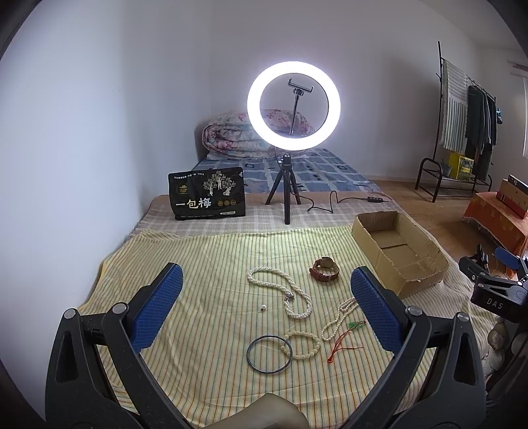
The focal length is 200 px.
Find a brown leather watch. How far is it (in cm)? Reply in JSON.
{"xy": [325, 262], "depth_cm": 42.8}
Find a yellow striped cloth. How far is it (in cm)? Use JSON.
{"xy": [195, 358], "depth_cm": 24.2}
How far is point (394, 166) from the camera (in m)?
1.860
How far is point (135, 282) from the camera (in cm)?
35.9
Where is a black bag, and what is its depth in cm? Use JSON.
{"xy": [200, 194], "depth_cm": 59.7}
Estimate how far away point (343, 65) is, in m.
1.398
